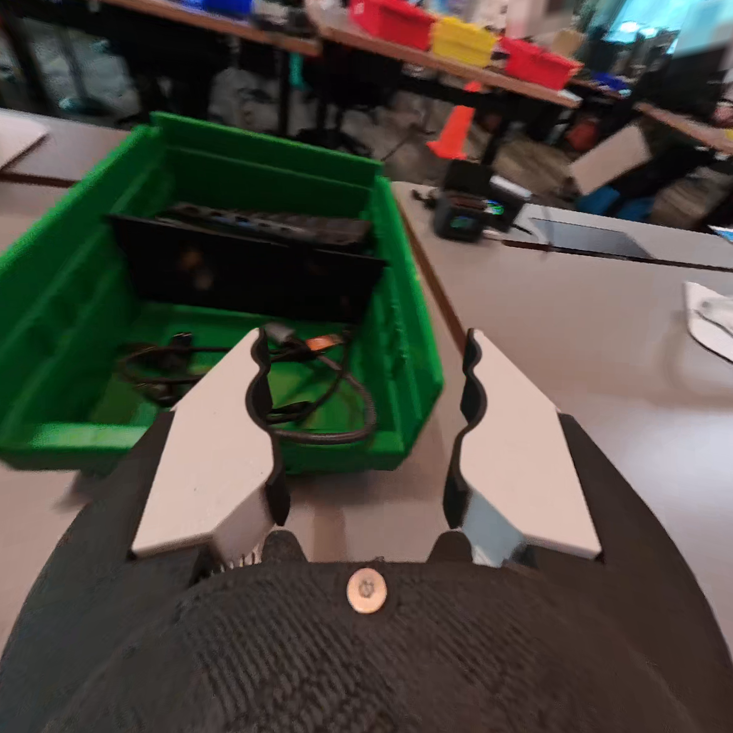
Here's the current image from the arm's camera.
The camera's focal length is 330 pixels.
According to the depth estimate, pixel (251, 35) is 1.13 metres from the camera.
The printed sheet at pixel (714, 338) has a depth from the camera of 0.49 metres.
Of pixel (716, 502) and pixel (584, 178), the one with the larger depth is pixel (584, 178).
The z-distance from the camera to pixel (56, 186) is 0.35 metres.
